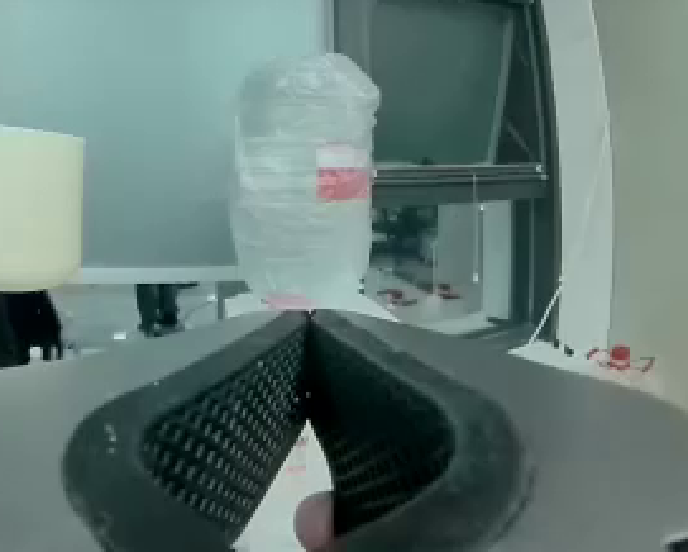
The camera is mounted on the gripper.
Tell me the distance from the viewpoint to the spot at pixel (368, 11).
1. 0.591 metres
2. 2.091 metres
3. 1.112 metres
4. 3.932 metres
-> 3
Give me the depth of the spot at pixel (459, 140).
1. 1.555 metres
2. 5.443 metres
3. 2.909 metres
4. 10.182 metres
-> 1
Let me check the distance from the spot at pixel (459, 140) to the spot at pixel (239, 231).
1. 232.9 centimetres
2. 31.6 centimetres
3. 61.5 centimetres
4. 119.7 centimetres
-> 4
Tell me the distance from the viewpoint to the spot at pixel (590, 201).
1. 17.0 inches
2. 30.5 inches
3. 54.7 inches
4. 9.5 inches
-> 3
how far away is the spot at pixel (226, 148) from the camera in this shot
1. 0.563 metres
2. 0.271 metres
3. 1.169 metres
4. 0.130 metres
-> 3
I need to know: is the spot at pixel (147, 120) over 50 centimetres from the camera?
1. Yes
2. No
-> 1
